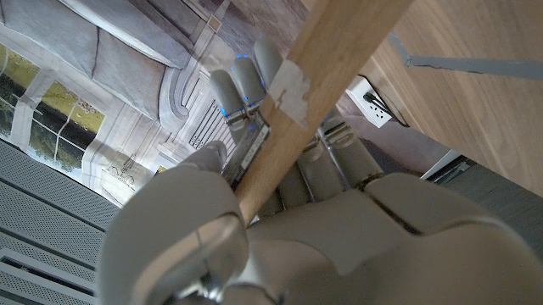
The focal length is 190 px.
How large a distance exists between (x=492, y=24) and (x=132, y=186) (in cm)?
79.8

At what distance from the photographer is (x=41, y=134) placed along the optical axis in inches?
21.81

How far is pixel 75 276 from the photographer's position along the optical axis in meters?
1.014

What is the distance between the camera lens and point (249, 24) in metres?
0.461

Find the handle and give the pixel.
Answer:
(314, 93)

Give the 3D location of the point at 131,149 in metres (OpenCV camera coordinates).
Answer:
(-0.434, -0.023, 0.603)

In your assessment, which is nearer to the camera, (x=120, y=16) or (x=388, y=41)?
(x=388, y=41)

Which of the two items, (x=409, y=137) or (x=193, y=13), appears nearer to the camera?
(x=193, y=13)

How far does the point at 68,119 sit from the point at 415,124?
36.51 inches

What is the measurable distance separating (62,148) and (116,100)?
0.740 feet

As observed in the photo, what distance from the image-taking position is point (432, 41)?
210 mm

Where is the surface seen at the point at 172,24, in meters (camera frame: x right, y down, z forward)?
(-0.223, -0.288, 0.446)

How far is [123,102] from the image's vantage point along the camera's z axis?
1.814 feet

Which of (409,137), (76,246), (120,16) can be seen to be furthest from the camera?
(76,246)

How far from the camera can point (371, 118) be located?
1.791 ft

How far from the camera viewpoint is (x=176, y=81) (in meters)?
0.512

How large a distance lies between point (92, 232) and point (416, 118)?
1672mm

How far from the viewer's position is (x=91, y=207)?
1.238 m
